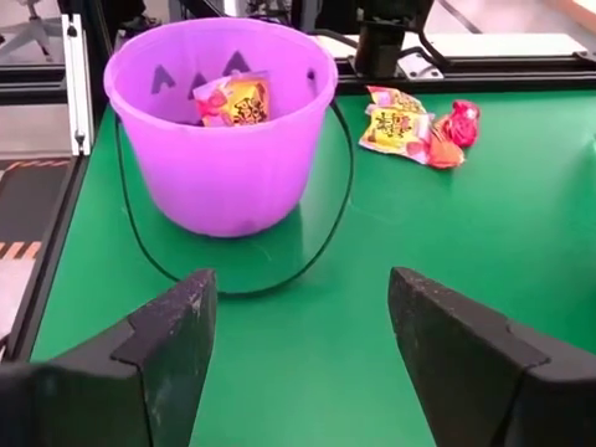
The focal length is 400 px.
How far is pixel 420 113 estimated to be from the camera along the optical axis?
19.39 inches

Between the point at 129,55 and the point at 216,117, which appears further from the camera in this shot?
the point at 216,117

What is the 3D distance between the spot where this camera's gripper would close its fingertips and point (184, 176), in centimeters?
19.7

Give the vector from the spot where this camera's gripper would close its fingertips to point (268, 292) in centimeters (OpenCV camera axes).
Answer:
(-2.6, 3.8, 21.9)

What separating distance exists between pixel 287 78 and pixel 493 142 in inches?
10.85

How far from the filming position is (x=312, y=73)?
1.134 feet

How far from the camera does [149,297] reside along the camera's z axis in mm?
315

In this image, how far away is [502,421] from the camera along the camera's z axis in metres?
0.067

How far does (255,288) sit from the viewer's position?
33.1cm

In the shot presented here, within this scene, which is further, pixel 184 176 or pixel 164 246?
pixel 164 246

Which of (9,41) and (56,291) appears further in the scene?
(9,41)

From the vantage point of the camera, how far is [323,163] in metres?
0.447

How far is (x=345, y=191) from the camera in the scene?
418 millimetres

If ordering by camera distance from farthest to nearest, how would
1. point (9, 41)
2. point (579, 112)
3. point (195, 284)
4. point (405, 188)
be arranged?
1. point (9, 41)
2. point (579, 112)
3. point (405, 188)
4. point (195, 284)

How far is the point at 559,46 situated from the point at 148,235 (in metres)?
0.698

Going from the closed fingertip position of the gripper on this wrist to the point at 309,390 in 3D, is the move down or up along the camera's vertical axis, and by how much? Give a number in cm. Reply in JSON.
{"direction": "down", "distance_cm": 9.7}

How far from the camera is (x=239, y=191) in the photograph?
29.4 cm

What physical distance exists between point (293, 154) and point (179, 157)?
8.1 centimetres

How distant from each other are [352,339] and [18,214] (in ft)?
4.952

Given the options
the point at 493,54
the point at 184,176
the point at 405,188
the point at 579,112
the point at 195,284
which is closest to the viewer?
the point at 195,284

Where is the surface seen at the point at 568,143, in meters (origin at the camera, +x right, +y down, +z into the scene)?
(0.323, -0.096, 0.510)

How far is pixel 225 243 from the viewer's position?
0.359 meters

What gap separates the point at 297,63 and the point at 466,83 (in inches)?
12.46

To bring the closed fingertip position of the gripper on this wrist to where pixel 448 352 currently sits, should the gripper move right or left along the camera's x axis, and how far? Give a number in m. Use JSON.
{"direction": "right", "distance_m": 0.028}

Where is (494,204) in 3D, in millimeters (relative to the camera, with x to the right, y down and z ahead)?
(198, -20, 425)

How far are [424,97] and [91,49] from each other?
1.384 feet

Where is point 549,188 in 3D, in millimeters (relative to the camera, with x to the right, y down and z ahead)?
(266, -38, 450)
